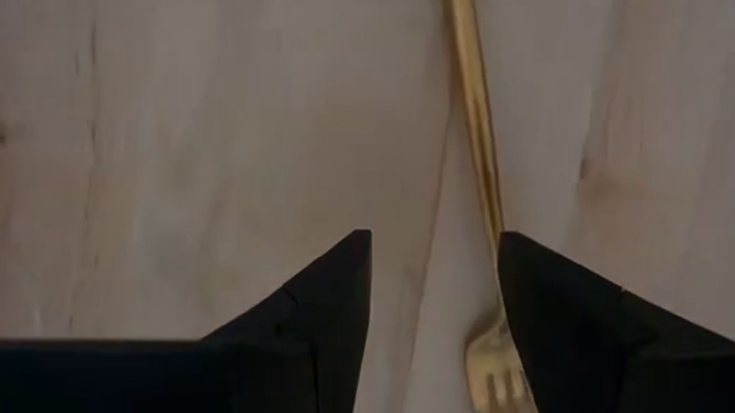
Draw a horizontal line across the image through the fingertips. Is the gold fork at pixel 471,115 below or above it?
Above.

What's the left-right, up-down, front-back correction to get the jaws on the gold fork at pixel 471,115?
Right by 0.5 inches, up by 0.9 inches and forward by 2.0 inches.

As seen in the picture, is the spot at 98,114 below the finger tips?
No.

